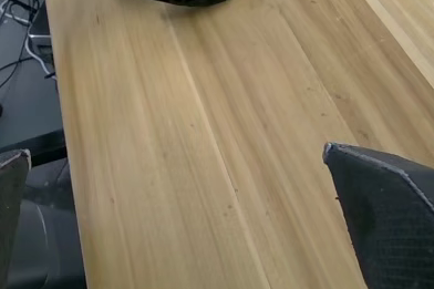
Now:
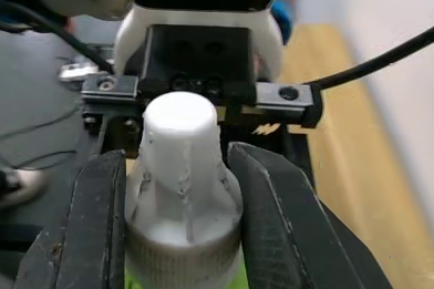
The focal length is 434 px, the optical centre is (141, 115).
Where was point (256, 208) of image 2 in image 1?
on the gripper
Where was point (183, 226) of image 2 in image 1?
moved
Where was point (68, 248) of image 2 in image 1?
on the gripper
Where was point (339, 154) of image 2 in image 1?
out of view
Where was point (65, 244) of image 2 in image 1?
on the gripper
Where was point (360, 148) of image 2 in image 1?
out of view
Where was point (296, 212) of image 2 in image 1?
on the gripper
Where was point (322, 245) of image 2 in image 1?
on the gripper
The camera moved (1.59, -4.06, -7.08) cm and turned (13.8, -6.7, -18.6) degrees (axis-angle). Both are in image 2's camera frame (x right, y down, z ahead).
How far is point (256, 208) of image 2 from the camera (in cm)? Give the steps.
Same point in image 1: it moves with the camera, so can't triangulate
Depth by eye ≈ 8.1 cm
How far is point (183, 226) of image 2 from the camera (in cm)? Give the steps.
Same point in image 1: it moved, so can't triangulate
Depth by eye ≈ 8.3 cm
